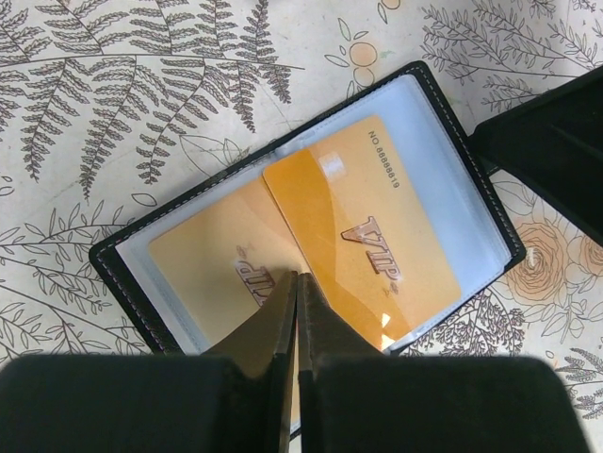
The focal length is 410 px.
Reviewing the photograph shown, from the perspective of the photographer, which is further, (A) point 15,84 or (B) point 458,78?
(B) point 458,78

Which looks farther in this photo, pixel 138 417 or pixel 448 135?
pixel 448 135

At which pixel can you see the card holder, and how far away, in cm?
(449,160), 17.3 cm

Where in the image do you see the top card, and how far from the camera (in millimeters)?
(365,236), 152 millimeters

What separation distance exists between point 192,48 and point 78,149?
0.058 meters

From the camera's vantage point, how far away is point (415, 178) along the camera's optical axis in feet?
0.539

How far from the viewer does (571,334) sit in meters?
0.198

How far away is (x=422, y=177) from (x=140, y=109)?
114mm

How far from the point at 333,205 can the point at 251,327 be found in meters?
0.068

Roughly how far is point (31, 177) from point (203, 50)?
3.10 inches

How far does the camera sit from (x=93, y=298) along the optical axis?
14.7cm

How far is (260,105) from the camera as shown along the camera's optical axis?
0.164m

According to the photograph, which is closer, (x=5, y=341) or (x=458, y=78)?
(x=5, y=341)

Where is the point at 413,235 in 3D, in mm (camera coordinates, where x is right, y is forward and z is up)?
(44, 159, -4)

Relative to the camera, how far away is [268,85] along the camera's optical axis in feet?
0.542

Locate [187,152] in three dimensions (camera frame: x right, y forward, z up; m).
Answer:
(-0.044, 0.157, 0.028)

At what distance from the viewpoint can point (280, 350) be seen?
0.259 feet

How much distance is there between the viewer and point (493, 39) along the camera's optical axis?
0.192 metres

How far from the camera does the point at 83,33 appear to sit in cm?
14.9
